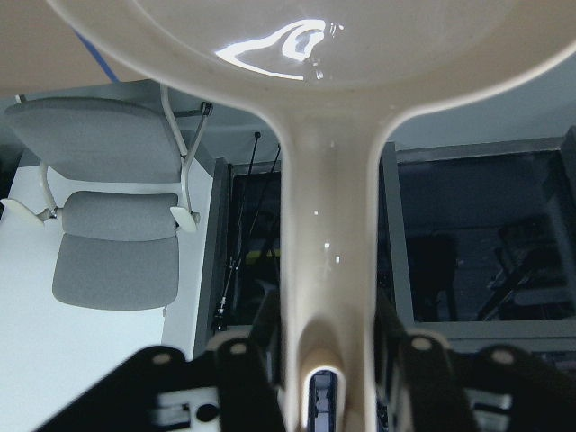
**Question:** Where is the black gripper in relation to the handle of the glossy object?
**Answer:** The black gripper's parts are on both sides of the handle's lower end.

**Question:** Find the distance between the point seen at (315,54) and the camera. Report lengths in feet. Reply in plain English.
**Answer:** It's roughly 0.6 feet from the lens.

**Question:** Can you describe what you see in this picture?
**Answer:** A glossy beige object with a long handle and a wide, rounded end fills the middle and top of the view, with black gripper parts at the bottom, a grey chair on the left and dark panes on the right.

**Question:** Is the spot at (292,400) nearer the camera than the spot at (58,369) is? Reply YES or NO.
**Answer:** YES

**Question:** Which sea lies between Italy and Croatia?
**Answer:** The Adriatic Sea lies between Italy and Croatia.

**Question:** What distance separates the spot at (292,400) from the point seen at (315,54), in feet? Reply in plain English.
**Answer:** Close to 0.4 feet.

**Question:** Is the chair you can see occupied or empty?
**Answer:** Empty

